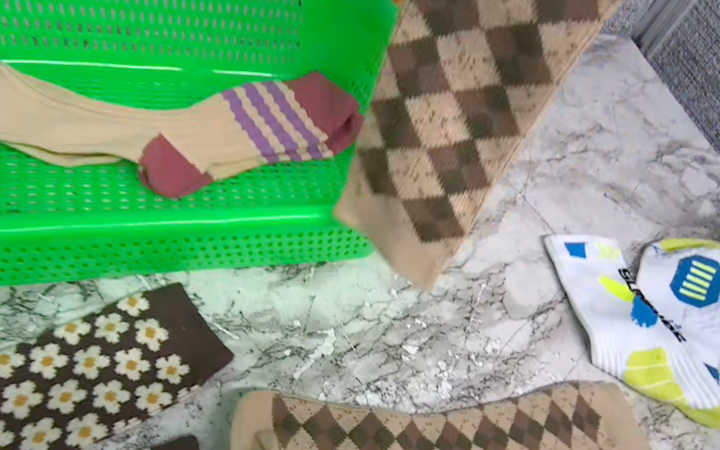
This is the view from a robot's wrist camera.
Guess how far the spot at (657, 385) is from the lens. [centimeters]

The spot at (657, 385) sits 44.6 cm from the camera.

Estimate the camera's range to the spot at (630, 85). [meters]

The spot at (630, 85) lies at roughly 0.761 m from the camera.

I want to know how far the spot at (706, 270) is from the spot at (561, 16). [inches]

The distance separating the spot at (706, 270) and the spot at (561, 16) is roughly 17.1 in.

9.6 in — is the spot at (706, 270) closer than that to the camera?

no

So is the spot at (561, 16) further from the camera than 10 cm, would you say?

yes

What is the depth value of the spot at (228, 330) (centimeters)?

Seen from the camera, the spot at (228, 330) lies at a depth of 36.9 cm.

